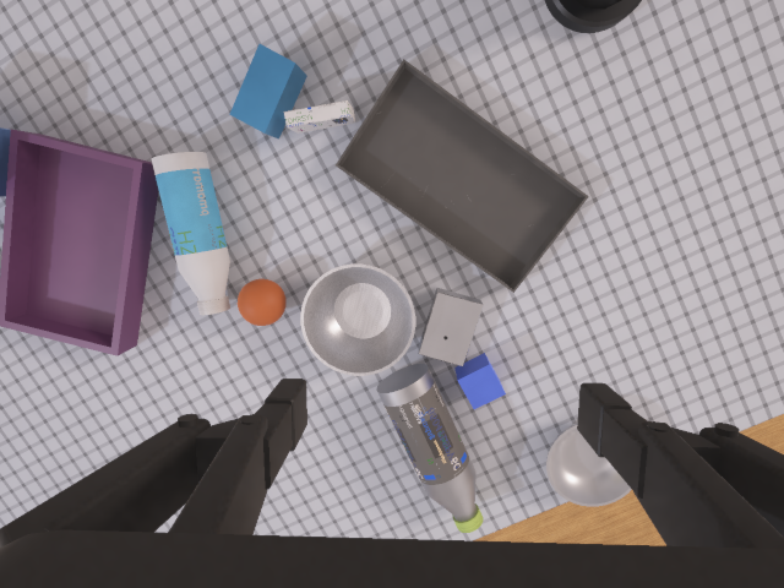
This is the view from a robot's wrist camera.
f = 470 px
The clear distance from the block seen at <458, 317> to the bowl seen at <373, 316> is 1.6 centimeters.
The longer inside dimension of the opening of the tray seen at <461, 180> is 20.6 centimeters.
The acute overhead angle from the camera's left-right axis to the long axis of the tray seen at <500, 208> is 35 deg.
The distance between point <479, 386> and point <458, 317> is 7.1 centimeters.
